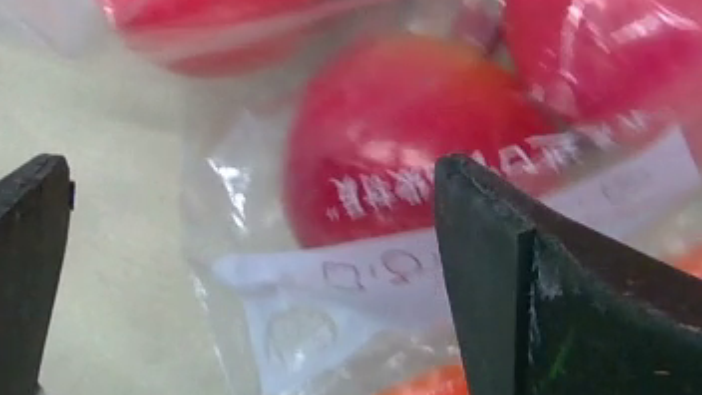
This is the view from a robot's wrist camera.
**Question:** how far left or right do the fingers have to go to be in line with the white label @ (316,306)
Use centimetres. Number only. Count left as positive.
**Answer:** -1.8

**Question:** Is the gripper going to be short of the white label @ (316,306) even after moving 2 centimetres in the direction it points? True or false?
**Answer:** False

